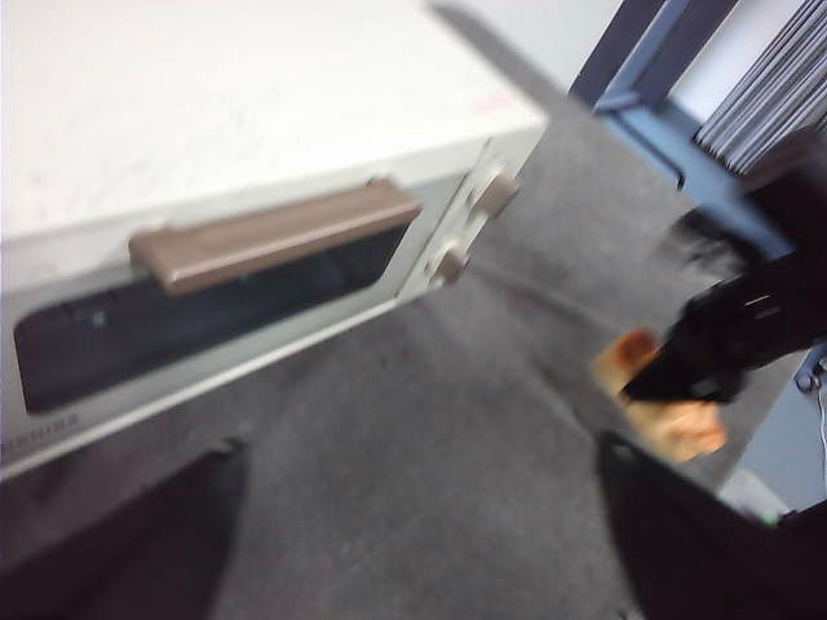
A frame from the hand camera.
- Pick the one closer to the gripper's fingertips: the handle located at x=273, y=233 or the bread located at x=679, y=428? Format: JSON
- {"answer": "handle"}
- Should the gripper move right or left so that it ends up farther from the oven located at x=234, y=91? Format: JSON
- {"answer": "right"}
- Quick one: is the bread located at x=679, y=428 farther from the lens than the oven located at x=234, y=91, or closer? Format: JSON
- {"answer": "farther"}
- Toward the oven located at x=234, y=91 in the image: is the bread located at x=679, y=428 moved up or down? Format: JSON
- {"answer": "up"}
